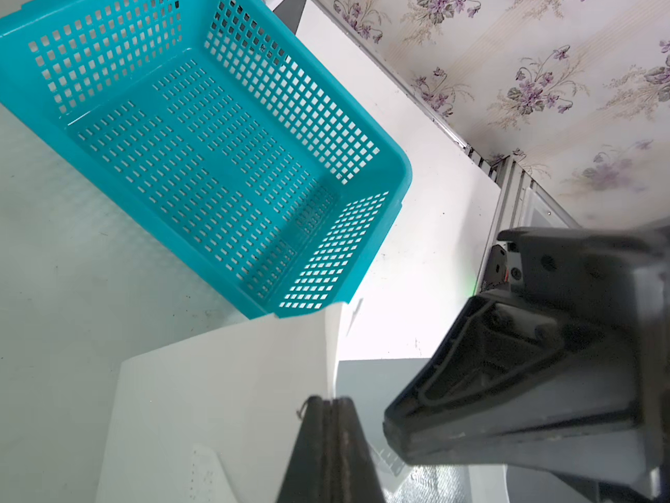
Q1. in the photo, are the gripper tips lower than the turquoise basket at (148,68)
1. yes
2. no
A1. 1

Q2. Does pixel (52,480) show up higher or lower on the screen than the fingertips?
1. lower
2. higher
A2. 1

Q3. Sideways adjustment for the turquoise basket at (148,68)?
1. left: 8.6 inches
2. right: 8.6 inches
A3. 1

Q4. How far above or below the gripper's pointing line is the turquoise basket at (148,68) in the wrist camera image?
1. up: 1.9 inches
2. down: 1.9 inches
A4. 1

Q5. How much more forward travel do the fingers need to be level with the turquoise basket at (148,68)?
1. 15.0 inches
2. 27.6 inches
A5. 1

